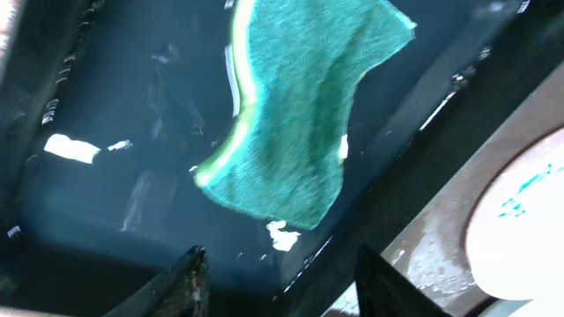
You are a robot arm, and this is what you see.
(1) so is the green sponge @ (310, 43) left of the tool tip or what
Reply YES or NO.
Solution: NO
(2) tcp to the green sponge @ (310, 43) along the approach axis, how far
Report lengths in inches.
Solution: 1.9 inches
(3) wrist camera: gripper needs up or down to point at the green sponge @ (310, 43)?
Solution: up
